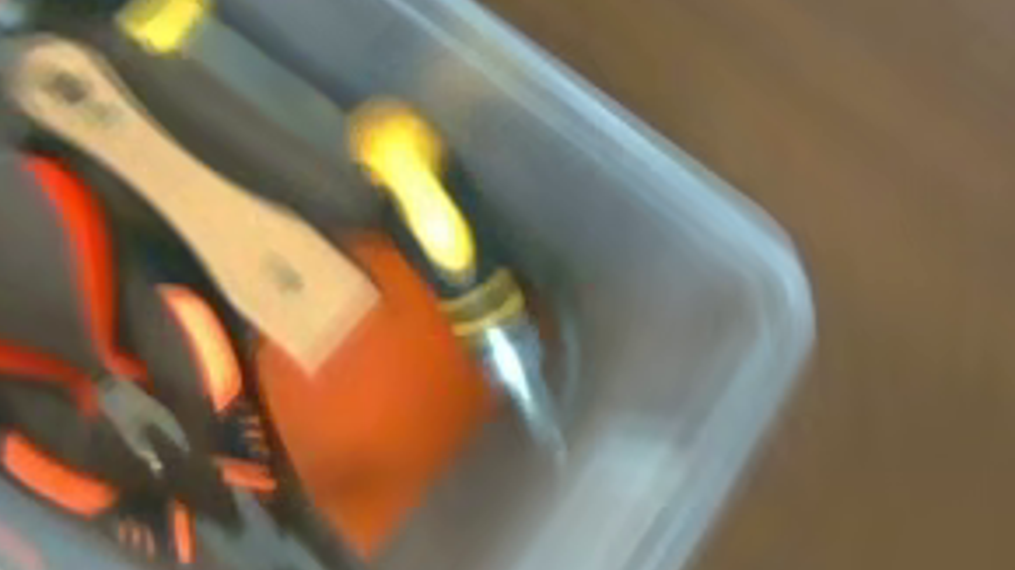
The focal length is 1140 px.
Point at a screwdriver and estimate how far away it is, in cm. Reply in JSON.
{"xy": [397, 148], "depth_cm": 33.7}
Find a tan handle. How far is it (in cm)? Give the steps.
Location: (295, 288)
Edge pixels: (19, 50), (348, 332)
Apparent span = sqrt((348 - 19)^2 + (332 - 50)^2) = 433 px
Physical span ≈ 13.5 cm
Depth = focal length * physical span / apparent span = 1140 * 13.5 / 433 = 35.5 cm
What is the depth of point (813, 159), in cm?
40.2
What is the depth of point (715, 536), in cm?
38.6
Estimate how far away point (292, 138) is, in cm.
36.9
